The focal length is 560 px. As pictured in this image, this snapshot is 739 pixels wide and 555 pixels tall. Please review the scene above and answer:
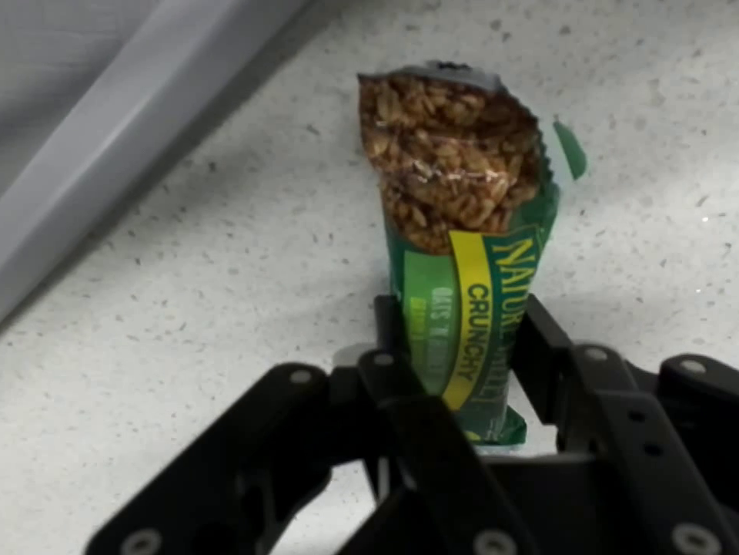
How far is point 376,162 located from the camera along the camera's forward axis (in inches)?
5.15

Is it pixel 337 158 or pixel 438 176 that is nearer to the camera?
pixel 438 176

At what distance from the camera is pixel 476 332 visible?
147 mm

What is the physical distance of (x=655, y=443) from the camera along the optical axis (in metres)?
0.090

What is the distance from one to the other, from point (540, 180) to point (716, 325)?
4.02 inches

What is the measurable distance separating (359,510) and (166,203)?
0.586 feet

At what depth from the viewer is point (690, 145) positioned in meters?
0.145

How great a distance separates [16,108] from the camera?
0.450 feet

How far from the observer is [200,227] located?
0.164 meters

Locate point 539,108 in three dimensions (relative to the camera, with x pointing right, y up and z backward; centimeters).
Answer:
(4.2, 4.2, -13.9)

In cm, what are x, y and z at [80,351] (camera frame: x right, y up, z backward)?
(-10.4, -2.7, -20.0)

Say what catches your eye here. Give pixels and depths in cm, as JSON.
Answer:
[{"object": "green granola bar", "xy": [466, 193], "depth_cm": 12.7}]

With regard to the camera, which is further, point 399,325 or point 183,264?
point 183,264

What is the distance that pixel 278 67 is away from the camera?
0.133 meters

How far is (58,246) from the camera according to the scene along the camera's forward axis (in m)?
0.146

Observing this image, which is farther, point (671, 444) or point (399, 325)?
point (399, 325)

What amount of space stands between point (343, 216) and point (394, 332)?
38 mm

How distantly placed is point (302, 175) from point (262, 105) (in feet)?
0.072
